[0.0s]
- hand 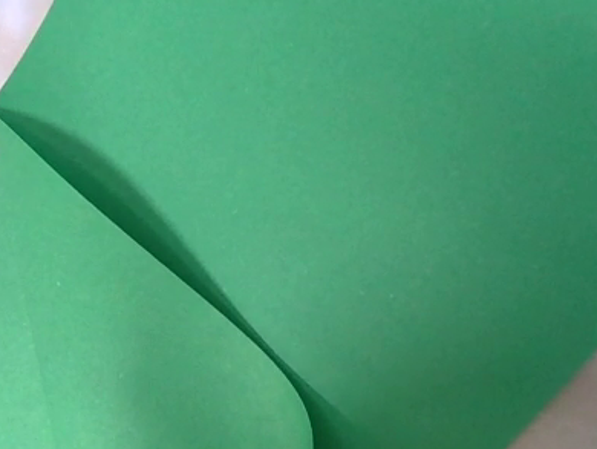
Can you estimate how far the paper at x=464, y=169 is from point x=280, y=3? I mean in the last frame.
About 34 millimetres.
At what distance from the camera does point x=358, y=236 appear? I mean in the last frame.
About 82 millimetres.
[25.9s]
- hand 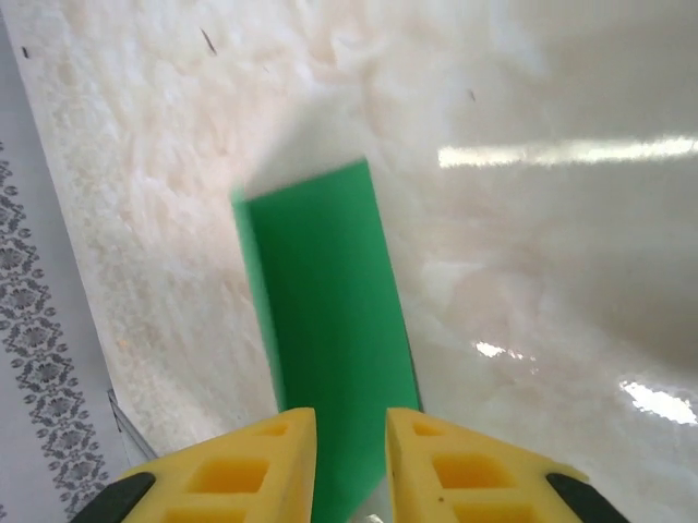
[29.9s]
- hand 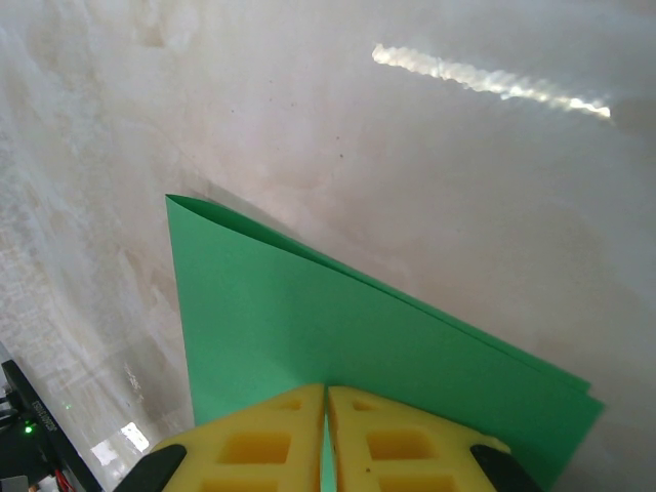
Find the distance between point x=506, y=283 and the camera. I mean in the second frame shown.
About 117 millimetres.
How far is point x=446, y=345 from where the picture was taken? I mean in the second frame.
About 138 millimetres.
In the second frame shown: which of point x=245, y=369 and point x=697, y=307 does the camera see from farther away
Point x=245, y=369.
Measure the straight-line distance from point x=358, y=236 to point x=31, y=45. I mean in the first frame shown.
About 64 millimetres.
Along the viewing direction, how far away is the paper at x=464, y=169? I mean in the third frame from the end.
About 77 millimetres.
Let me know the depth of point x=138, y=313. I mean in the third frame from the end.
About 97 millimetres.
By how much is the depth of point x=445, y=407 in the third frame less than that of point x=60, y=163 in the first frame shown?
30 millimetres.
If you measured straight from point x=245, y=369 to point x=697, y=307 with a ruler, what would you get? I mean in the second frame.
About 223 millimetres.
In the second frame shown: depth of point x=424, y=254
About 135 millimetres.
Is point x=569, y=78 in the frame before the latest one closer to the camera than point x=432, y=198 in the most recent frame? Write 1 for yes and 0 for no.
0
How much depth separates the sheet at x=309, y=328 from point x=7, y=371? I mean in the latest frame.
About 314 millimetres.
